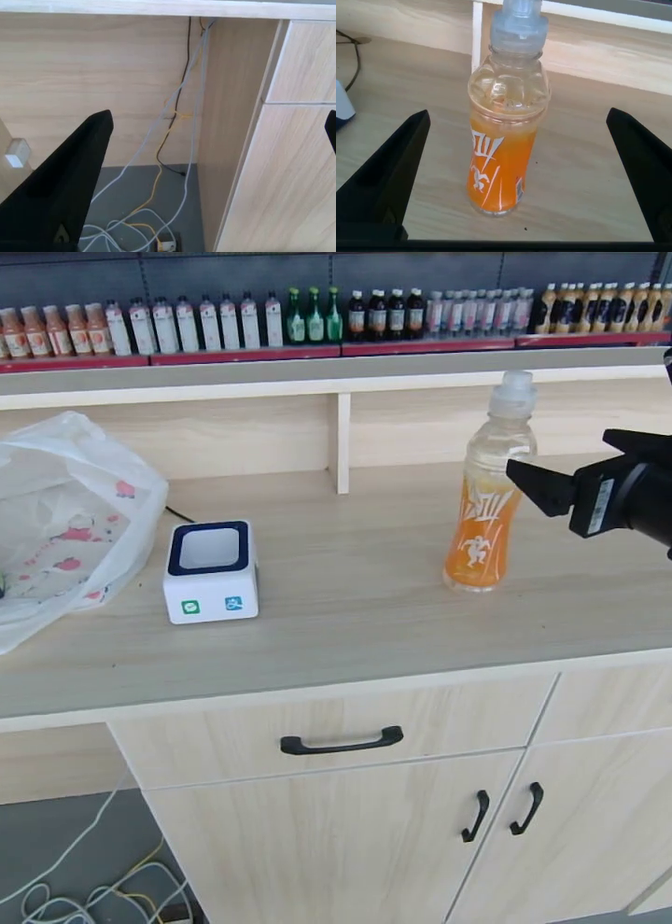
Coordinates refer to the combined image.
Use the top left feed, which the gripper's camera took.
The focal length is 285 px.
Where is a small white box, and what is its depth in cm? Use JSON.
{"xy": [16, 152], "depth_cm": 101.9}
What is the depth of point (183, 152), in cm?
121.0
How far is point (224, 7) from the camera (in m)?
0.298
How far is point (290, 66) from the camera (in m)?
0.358
